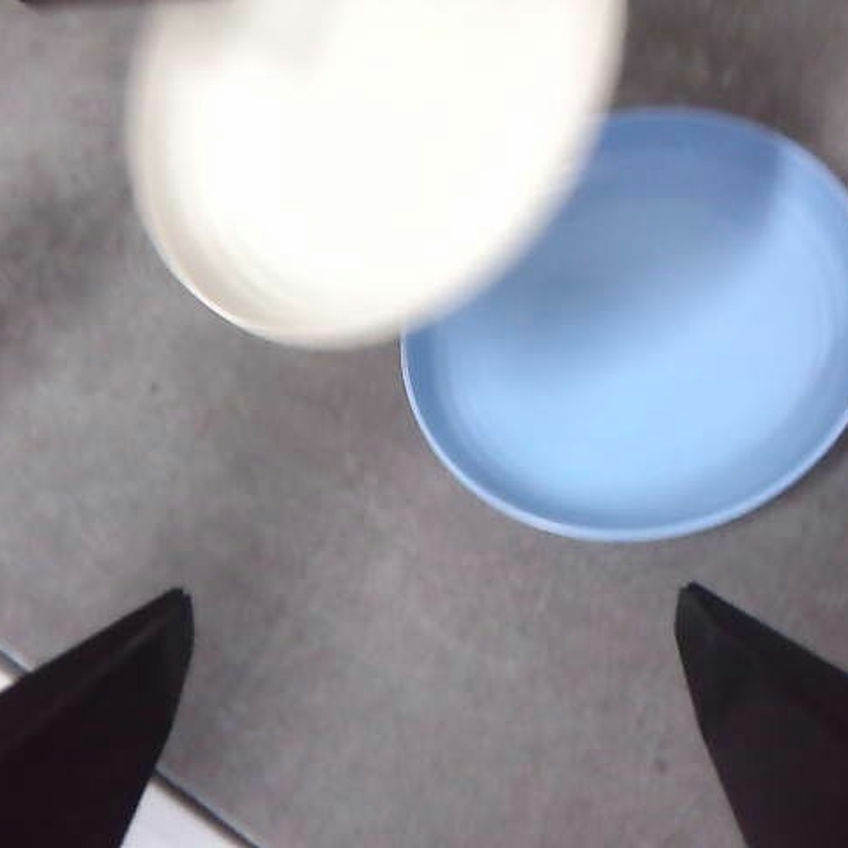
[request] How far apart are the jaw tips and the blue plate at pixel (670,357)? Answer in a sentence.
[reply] The distance separating the blue plate at pixel (670,357) from the fingertips is 9.9 inches.
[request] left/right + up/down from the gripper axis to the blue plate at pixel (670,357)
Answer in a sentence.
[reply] The in-plane displacement from the gripper axis to the blue plate at pixel (670,357) amounts to 4.0 inches right and 1.1 inches down.
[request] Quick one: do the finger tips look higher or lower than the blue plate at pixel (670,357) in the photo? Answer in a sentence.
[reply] The finger tips are lower in the photo.
